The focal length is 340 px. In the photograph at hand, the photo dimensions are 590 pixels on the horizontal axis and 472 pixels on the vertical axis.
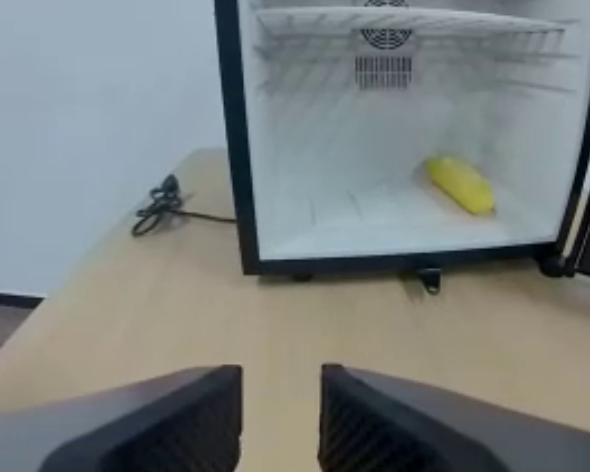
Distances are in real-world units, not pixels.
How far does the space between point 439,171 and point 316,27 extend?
0.922ft

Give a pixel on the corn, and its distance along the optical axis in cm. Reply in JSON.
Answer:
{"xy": [463, 184], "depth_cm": 43.3}

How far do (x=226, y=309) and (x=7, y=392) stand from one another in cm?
24.6

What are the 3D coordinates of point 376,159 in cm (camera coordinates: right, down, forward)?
(13.2, -12.1, 52.7)

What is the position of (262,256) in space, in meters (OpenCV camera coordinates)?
(-0.036, 0.023, 0.374)

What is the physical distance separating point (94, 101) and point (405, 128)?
996 millimetres

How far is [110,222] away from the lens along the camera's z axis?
46.38 inches

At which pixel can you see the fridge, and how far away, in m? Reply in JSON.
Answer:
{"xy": [302, 72], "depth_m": 0.457}

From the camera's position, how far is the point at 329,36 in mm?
432

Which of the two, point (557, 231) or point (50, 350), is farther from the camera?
point (557, 231)

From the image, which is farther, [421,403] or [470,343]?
[470,343]

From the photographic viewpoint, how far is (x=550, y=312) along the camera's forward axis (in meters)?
0.33

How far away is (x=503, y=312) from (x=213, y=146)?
36.22 inches

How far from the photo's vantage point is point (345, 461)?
0.326 ft

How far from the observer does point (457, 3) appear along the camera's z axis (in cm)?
40.9

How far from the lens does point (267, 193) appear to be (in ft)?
1.15

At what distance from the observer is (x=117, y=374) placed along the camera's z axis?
0.962 feet

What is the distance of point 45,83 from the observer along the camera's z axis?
91.7 centimetres

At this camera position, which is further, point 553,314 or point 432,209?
point 432,209
